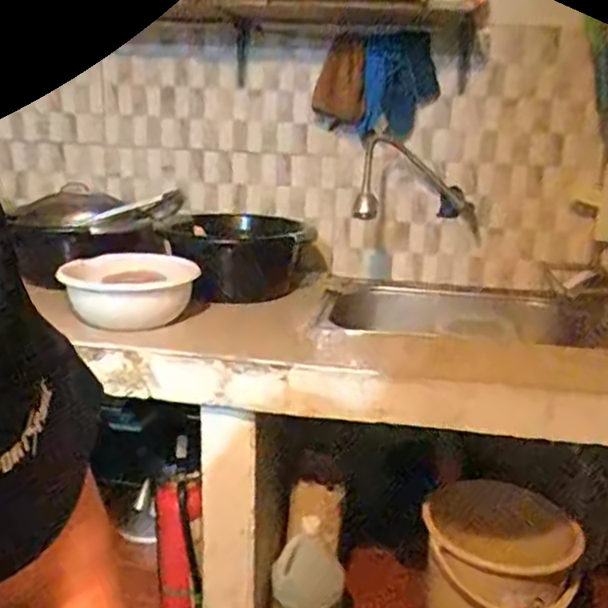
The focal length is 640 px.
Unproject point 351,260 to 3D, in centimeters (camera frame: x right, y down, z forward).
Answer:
(12.3, -11.3, 166.0)

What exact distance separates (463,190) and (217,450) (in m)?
0.929

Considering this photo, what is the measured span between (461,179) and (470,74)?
0.875 ft

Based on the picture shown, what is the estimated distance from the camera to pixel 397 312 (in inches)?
63.38

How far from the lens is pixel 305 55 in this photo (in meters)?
1.660

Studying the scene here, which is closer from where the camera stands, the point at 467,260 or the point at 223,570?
the point at 223,570

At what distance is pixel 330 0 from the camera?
1.378 metres

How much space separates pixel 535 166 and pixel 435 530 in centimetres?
94.7

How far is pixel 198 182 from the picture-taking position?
169.9cm

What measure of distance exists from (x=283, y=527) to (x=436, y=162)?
95.4cm

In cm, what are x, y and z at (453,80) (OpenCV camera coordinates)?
(38.6, -57.8, 166.1)

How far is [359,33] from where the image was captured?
164.1 centimetres

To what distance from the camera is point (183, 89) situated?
1.716 metres

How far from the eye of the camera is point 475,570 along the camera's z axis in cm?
122.3

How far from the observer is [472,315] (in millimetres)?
1548

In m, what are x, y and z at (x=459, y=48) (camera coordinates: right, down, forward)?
(0.396, -0.650, 1.633)

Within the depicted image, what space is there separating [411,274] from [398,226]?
5.11 inches

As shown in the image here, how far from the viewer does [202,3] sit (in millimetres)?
1462

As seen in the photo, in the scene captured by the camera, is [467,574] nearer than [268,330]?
Yes

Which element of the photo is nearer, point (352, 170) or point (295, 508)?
point (295, 508)

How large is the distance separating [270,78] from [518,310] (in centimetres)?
85.8
